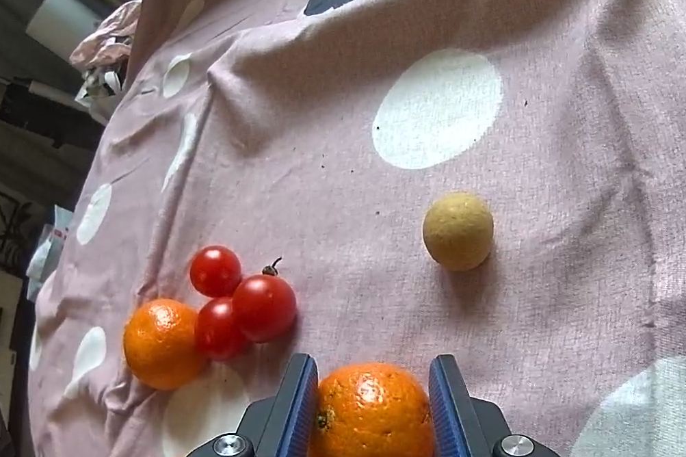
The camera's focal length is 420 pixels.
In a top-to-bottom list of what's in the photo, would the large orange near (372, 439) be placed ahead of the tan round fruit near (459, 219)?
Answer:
no
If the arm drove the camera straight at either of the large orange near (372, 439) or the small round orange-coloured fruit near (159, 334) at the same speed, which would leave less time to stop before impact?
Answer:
the large orange
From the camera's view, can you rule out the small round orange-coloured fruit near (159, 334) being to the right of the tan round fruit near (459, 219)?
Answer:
yes
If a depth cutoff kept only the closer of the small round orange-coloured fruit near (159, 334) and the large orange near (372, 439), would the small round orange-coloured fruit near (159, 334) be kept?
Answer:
no
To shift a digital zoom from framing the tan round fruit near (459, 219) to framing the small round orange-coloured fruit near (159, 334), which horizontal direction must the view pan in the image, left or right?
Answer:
left
